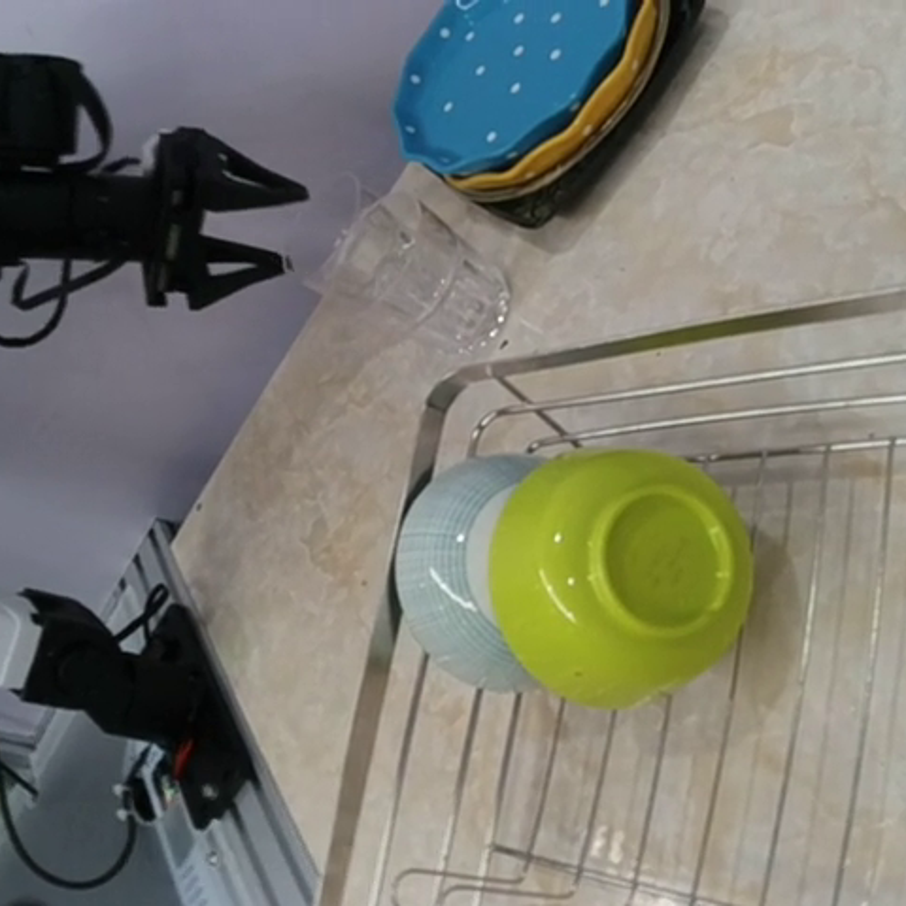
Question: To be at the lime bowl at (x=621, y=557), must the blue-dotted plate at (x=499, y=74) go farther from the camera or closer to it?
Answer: closer

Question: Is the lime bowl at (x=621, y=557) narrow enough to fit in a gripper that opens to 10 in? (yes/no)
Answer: Yes

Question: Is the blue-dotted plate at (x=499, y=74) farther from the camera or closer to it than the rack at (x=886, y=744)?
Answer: farther

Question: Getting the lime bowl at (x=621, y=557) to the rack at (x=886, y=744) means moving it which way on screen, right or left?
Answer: right

